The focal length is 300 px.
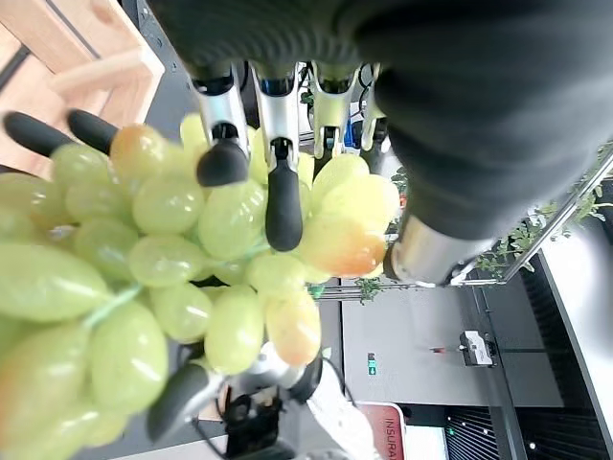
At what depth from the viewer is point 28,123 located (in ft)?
0.513

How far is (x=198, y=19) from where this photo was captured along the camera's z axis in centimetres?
6.5

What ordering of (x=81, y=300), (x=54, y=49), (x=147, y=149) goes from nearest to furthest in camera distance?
(x=81, y=300)
(x=147, y=149)
(x=54, y=49)

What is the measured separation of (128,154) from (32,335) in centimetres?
7.3

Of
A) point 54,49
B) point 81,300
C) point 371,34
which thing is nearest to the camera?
point 371,34

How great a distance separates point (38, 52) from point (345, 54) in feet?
1.478

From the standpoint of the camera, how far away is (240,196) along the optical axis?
0.119m

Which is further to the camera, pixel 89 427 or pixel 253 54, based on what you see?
pixel 89 427

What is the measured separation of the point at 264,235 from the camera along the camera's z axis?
4.96 inches

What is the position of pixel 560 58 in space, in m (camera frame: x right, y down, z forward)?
(0.035, -0.026, 0.042)

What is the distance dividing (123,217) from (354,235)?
0.308 ft

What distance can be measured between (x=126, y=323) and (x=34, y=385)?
0.028 m

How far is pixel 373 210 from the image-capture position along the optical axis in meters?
0.131

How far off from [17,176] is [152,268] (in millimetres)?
74

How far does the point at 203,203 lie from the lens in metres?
0.120

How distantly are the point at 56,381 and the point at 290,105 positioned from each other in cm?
11.9

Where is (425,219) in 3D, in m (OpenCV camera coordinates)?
(0.030, -0.007, 0.080)

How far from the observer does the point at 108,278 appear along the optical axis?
0.111m

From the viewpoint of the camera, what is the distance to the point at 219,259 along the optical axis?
12.9 cm

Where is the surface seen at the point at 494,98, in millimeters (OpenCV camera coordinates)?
(29, -23, 47)

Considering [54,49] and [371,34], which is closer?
[371,34]

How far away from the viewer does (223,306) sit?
0.426 ft
